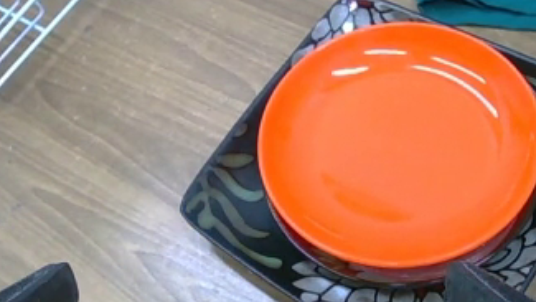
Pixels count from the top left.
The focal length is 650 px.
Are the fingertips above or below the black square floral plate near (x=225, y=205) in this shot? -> below
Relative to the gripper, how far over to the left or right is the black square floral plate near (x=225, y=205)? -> left 2.7 centimeters
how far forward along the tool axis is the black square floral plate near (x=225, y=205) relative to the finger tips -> approximately 16.2 centimeters
